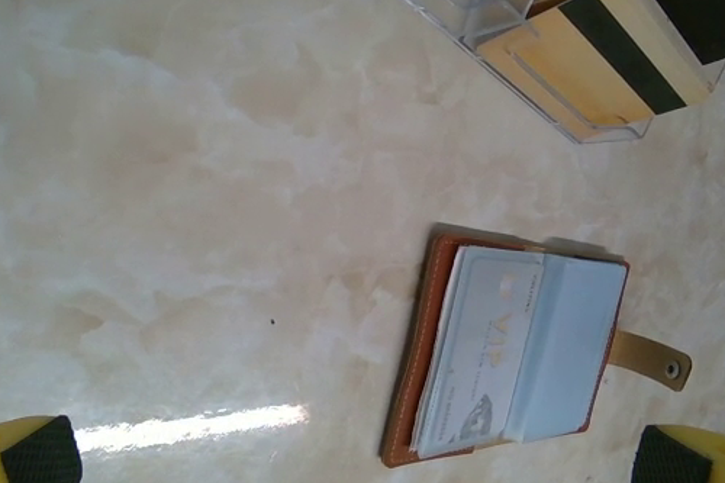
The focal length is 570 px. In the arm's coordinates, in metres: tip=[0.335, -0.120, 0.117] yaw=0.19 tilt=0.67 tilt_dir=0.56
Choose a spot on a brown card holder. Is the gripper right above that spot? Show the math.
Brown card holder: pixel (637, 353)
Where the gripper would land: (153, 290)
Gap right in the picture: about 0.261 m
Gap up in the picture: about -0.082 m
Picture right, in the arm's axes = (cos(yaw), sin(yaw)) = (cos(0.19), sin(0.19)) = (0.982, 0.189)
Picture up, in the arm's axes = (-sin(yaw), cos(yaw)) = (-0.189, 0.982)
Move = gap right * picture right + gap up * picture up = 0.261 * (0.982, 0.189) + (-0.082) * (-0.189, 0.982) = (0.272, -0.031) m
Goal = tip + move = (0.335, -0.120) + (0.272, -0.031) = (0.607, -0.151) m
Length of the move = sqrt(0.272^2 + (-0.031)^2) = 0.274 m
Lined up (within 0.02 m)? 0.274 >= 0.02, so no
